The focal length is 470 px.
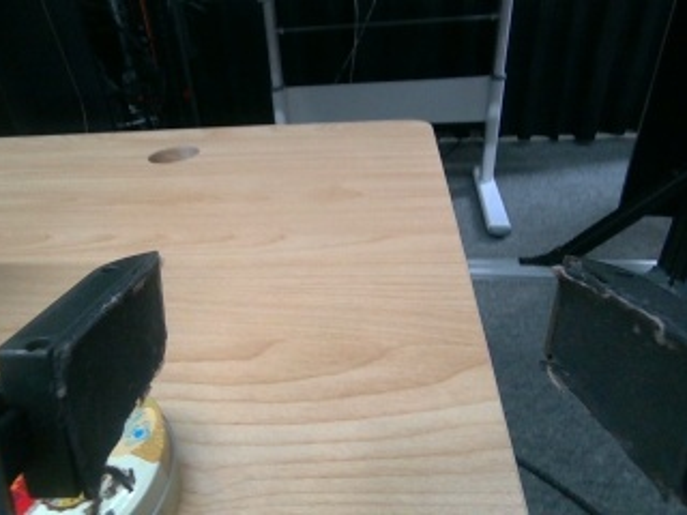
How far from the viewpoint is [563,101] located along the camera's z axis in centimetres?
183.5

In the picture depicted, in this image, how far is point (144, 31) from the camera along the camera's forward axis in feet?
4.889

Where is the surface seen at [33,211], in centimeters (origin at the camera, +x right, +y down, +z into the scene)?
(-24.4, -3.6, 34.8)

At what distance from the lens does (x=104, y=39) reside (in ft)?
4.836

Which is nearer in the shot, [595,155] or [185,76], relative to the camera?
[185,76]

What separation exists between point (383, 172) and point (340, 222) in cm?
8.9

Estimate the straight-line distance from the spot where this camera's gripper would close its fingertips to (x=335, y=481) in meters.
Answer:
0.079

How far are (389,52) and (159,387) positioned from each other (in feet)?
5.519

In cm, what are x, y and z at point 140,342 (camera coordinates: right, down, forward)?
(-3.7, 1.6, 8.3)

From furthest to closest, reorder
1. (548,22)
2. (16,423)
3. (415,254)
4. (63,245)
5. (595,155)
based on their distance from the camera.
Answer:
1. (595,155)
2. (548,22)
3. (63,245)
4. (415,254)
5. (16,423)

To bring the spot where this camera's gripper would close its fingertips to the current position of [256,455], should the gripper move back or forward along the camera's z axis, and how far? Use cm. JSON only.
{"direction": "forward", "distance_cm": 4.9}

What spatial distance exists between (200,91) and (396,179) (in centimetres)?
155.2

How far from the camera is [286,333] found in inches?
8.54

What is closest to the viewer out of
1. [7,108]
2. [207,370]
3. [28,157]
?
[207,370]

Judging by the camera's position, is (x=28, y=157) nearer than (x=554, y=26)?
Yes

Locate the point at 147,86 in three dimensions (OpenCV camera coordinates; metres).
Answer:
(-0.684, -0.595, 1.572)

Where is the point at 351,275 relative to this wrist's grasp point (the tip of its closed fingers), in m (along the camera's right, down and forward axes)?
(0.003, 0.003, 0.143)

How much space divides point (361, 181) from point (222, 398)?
225 mm

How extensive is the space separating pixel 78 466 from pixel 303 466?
0.106 meters

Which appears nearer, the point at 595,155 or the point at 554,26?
the point at 554,26

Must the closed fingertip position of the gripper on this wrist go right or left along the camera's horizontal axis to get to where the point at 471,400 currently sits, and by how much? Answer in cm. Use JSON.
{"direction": "right", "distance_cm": 4.8}

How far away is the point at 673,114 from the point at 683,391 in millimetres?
1242

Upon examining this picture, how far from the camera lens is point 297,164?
0.404 meters

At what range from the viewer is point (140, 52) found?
1.518 meters

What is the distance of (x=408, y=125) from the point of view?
1.591ft

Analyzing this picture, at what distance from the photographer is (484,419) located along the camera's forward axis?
174 millimetres

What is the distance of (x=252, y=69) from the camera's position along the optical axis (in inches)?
66.27
